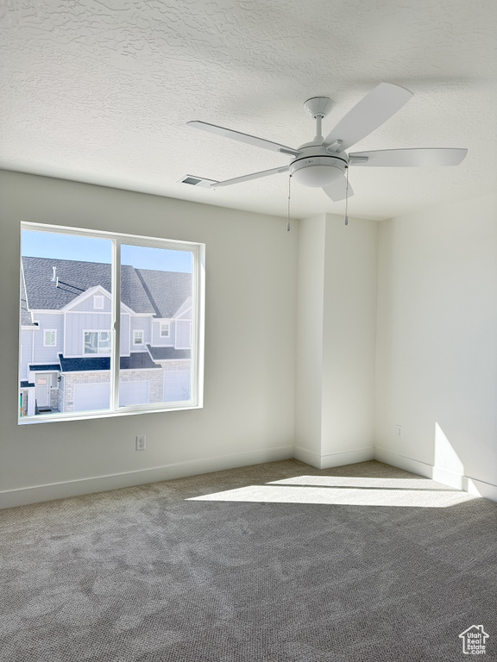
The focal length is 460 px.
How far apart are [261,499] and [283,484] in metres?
0.41

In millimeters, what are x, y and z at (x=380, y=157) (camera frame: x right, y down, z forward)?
(597, -789, 2072)

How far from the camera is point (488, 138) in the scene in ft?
8.41

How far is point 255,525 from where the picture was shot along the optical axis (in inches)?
122

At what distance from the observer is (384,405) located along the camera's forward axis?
4633 millimetres

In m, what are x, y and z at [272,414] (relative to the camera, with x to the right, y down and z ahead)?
(0.24, 0.84, 4.58)

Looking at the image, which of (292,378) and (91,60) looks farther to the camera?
(292,378)

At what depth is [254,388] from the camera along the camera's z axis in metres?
4.46

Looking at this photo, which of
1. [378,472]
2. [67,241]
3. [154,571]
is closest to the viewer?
[154,571]

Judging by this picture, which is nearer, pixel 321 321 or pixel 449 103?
pixel 449 103

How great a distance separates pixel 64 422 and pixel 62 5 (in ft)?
9.11

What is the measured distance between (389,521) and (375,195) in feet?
8.20

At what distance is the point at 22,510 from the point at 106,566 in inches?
43.9

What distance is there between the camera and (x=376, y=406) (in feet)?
15.5

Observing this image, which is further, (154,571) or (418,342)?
(418,342)

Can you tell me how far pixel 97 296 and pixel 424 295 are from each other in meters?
2.91

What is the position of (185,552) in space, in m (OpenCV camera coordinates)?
(-0.37, 1.31, 2.71)

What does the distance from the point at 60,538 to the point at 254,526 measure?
1231 millimetres

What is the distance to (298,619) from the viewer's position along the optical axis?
209 cm

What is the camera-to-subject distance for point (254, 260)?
4434 millimetres

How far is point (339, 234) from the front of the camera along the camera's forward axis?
175 inches

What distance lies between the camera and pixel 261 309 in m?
4.48

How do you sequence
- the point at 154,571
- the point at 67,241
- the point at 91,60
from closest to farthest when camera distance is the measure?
the point at 91,60
the point at 154,571
the point at 67,241
